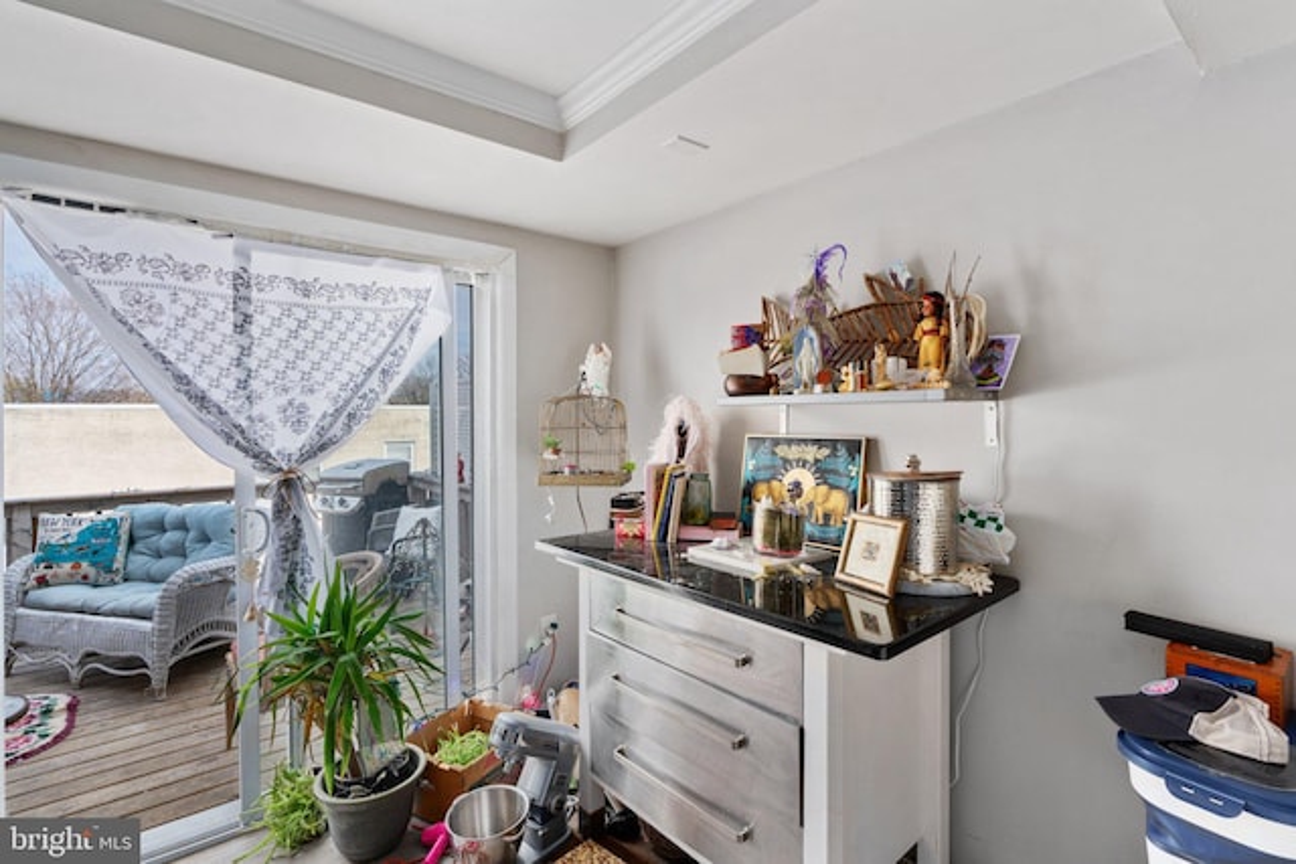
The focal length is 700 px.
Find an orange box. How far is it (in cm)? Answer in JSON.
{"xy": [1238, 674], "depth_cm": 194.4}
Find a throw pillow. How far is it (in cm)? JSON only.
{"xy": [79, 549], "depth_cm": 353.3}
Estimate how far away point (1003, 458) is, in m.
2.419
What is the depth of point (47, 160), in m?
2.556
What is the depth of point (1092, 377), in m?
2.231
